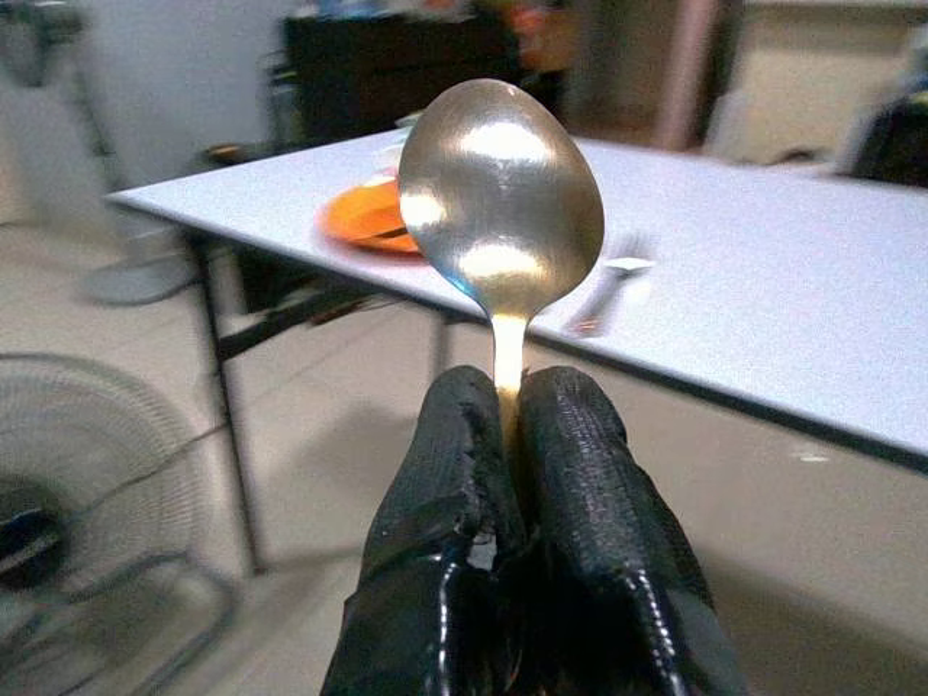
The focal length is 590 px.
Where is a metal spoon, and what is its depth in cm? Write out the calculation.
Location: (498, 203)
Endpoints: (453, 286), (603, 220)
Size in the image = √((603 - 453)² + (286 - 220)²) = 164 px
Real size ≈ 3.5 cm
Depth = focal length · real size / size in the image = 590 · 3.5 / 164 = 12.6 cm
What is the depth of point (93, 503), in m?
0.736
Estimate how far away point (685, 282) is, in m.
0.500
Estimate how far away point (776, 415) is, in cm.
35.3
